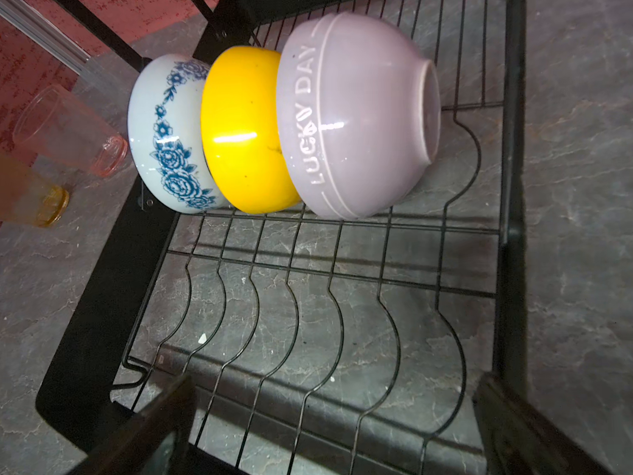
farther from lens, the spot at pixel [260, 388] or the spot at pixel [46, 456]:
The spot at pixel [46, 456].
camera depth of the spot at pixel [379, 110]:
13.2 centimeters.
estimated depth of the spot at pixel [585, 130]:
18.2 centimeters.
d(the spot at pixel [415, 412], the spot at pixel [448, 299]):
6.8 centimeters.
